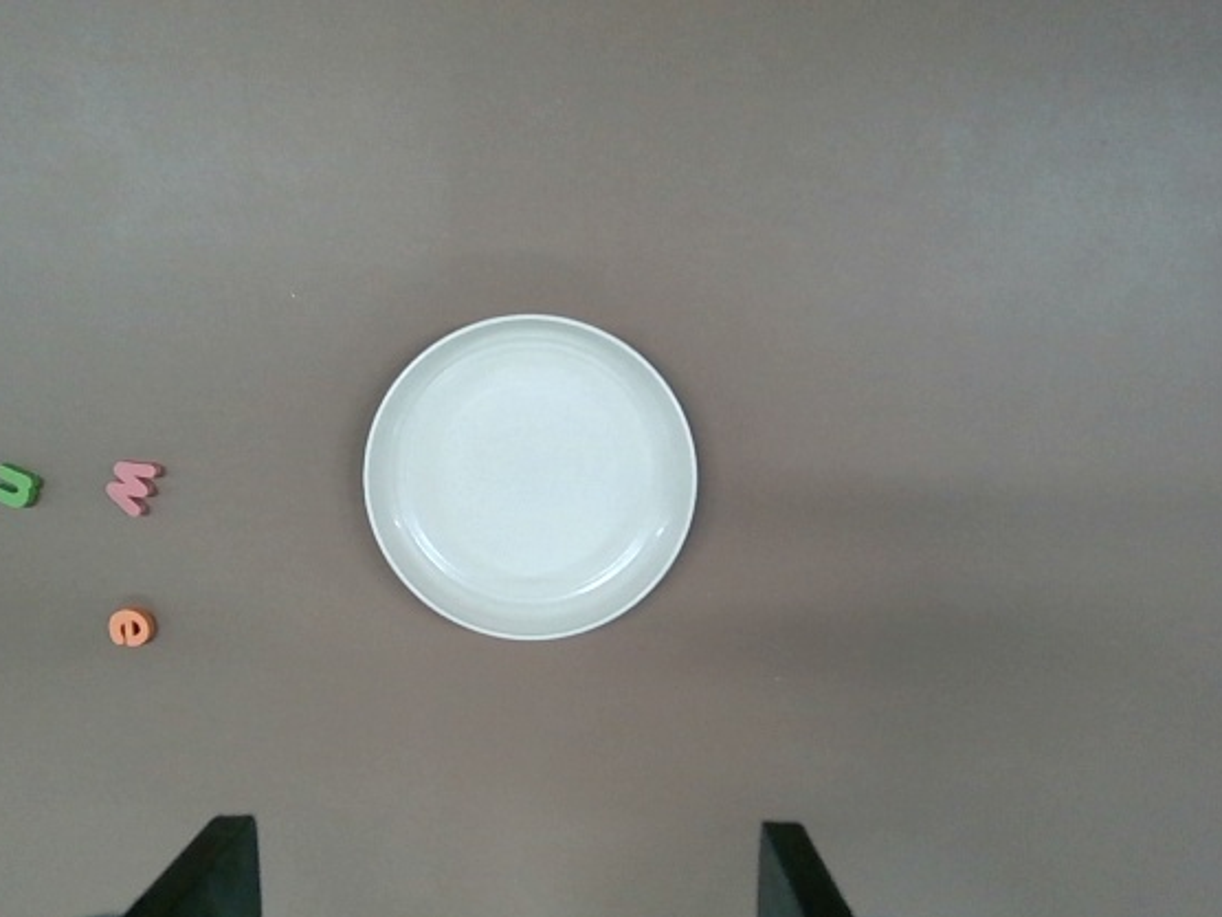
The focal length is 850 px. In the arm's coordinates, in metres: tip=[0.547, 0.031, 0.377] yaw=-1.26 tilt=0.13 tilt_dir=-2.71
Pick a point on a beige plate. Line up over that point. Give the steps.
Beige plate: pixel (530, 478)
Where the gripper would land: (539, 483)
Offset right in the picture: about -0.005 m
Offset up in the picture: about 0.003 m
Picture right, in the arm's axes = (cos(yaw), sin(yaw)) = (cos(-1.26), sin(-1.26)) = (0.306, -0.952)
Picture up, in the arm's axes = (-sin(yaw), cos(yaw)) = (0.952, 0.306)
Move = offset right * picture right + offset up * picture up = -0.005 * (0.306, -0.952) + 0.003 * (0.952, 0.306) = (0.001, 0.006) m
Target = tip + move = (0.547, 0.031) + (0.001, 0.006) = (0.548, 0.037) m
Distance to move = sqrt(0.001^2 + 0.006^2) = 0.006 m
Already lined up (within 0.02 m)? 0.006 < 0.02, so yes
